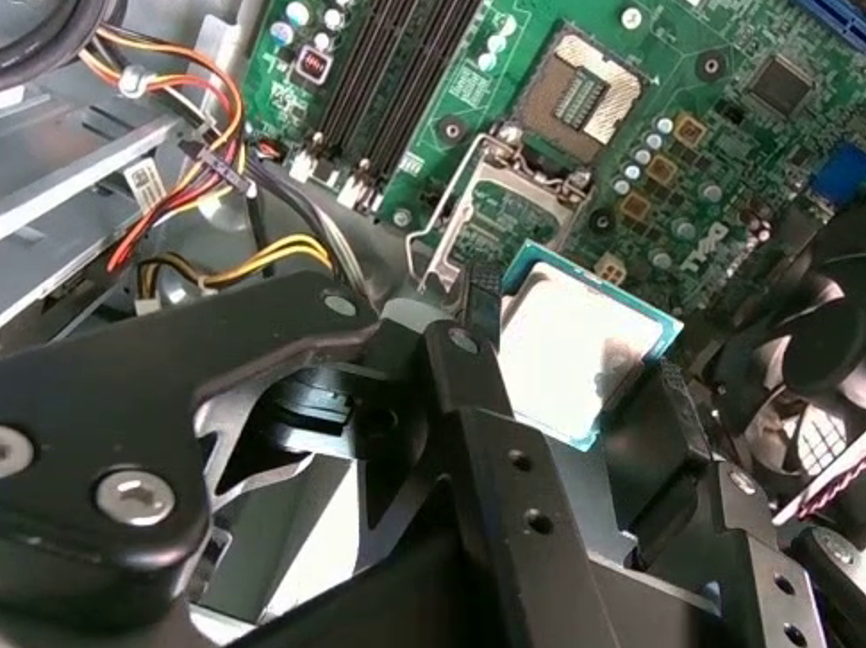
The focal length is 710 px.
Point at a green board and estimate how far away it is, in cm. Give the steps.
Location: (688, 250)
Opposite edges: (694, 6), (694, 309)
Size in the image = 309 - 6 = 303 px
Physical size ≈ 12.7 cm
Distance = focal length × physical size / size in the image = 710 × 12.7 / 303 = 29.8 cm
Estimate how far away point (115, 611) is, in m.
0.061
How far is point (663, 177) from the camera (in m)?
0.293
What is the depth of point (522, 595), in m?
0.069
